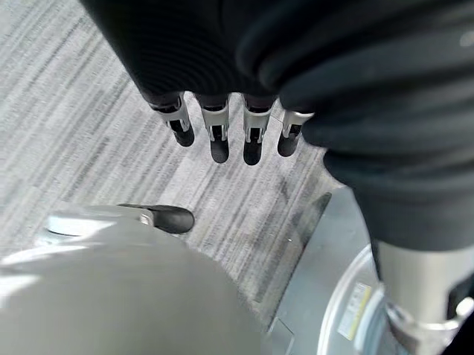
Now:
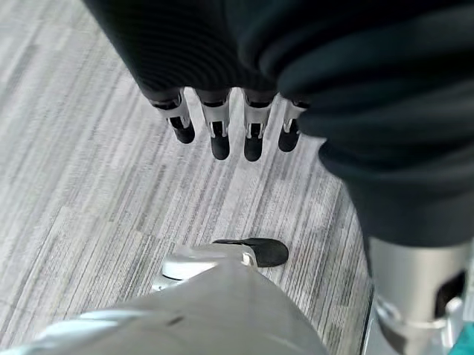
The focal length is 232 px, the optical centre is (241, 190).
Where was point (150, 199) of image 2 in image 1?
[85, 171]
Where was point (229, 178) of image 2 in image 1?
[175, 167]
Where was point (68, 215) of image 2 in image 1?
out of view
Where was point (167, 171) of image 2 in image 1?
[109, 145]
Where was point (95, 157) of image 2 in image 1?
[29, 112]
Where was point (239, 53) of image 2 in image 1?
on the gripper
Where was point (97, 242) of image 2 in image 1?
[16, 205]
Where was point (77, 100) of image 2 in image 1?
[20, 43]
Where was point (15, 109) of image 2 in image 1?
out of view
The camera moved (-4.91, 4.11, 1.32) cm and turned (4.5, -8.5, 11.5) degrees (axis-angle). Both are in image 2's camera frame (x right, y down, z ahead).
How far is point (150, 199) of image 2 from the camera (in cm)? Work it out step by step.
In image 1: (85, 171)
Lens distortion: small
With the camera's turn undone = (85, 171) rotated by (-4.5, 8.5, -11.5) degrees = (132, 216)
Shift in x = 132 − 150 = -18 px
Pixels from centre = 132 − 241 = -109 px
Depth = (focal length × move right − pixels from centre × move ahead) / shift = (232 × (-4.91) − (-109) × 1.32) / (-18) = (-1139.12 − (-143.88)) / (-18) = -995.24 / (-18) = 55.3 cm
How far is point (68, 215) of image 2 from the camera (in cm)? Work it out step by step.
In image 1: out of view, so can't triangulate
Depth ≈ 54.0 cm
